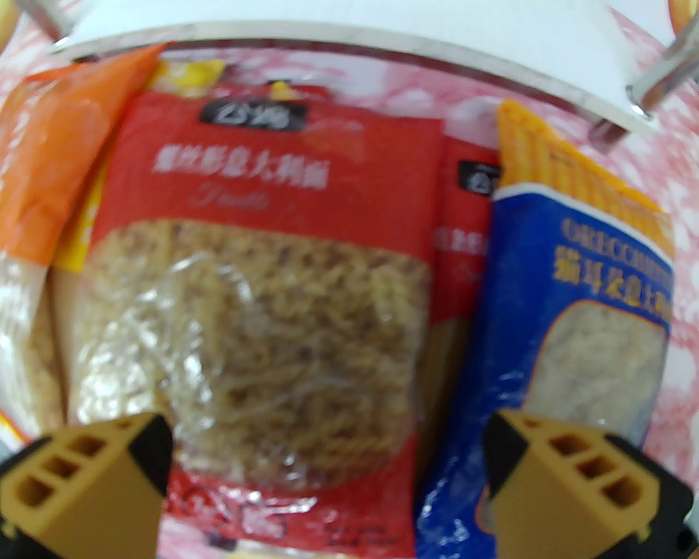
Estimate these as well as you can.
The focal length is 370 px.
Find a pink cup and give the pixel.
The camera can't see the pink cup from here.
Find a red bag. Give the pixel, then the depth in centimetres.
(262, 305), 13.3cm
